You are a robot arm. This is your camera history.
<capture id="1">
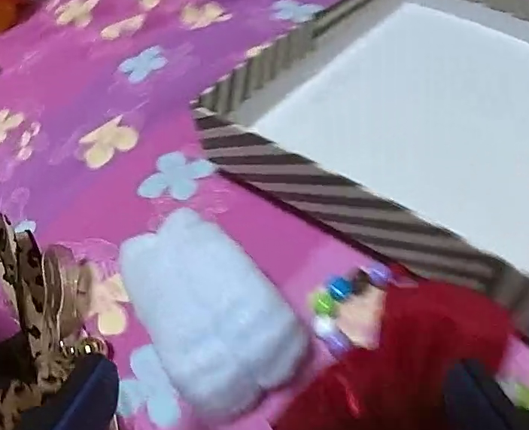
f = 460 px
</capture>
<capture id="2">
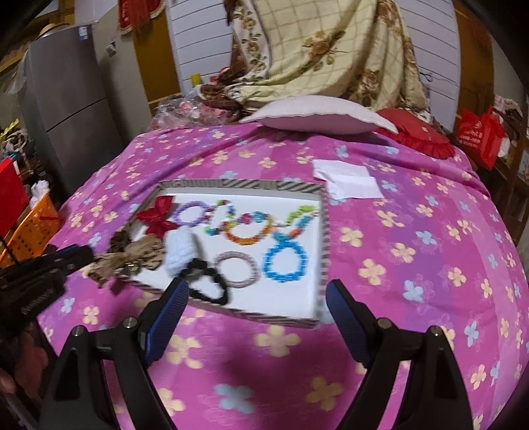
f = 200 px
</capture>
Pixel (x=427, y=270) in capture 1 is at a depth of 17 cm.
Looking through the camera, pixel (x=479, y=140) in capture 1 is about 23 cm away.
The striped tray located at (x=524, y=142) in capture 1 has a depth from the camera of 22 cm.
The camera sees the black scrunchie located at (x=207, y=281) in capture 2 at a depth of 26 cm.
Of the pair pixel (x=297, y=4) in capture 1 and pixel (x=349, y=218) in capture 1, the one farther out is pixel (x=297, y=4) in capture 1.
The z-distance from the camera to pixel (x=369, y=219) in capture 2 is 30 cm.
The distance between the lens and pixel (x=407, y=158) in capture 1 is 23 cm.
